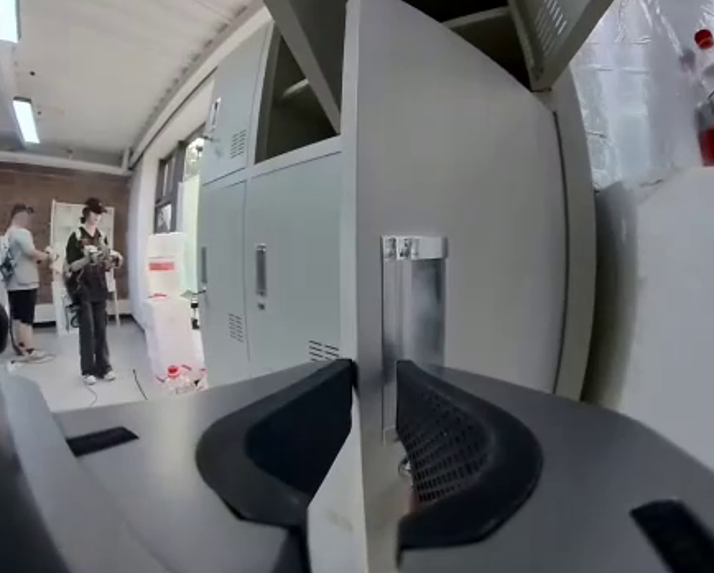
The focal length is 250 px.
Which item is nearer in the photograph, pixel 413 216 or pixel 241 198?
pixel 413 216

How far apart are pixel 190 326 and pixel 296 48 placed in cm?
205.0

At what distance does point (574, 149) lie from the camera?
0.605 ft

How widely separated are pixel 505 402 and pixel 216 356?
31.45 inches

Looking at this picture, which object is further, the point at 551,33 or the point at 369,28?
the point at 551,33

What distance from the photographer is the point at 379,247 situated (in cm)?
11.1

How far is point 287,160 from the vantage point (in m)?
0.43

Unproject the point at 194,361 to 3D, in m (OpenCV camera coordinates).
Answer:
(-1.228, 0.604, 1.767)

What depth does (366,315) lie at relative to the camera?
11.5cm

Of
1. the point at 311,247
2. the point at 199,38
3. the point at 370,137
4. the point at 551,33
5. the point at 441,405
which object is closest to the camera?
the point at 441,405

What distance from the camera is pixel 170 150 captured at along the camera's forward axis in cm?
274.2

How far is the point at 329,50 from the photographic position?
0.638ft

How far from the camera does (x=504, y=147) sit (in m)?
0.13

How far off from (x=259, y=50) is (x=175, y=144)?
3.24m

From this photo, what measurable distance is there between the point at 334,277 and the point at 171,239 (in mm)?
1889

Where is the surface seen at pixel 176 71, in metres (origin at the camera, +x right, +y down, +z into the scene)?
(-1.776, -1.884, 1.534)

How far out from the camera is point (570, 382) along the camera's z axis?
23.0 centimetres

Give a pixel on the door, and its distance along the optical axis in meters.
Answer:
(435, 195), 0.116 meters
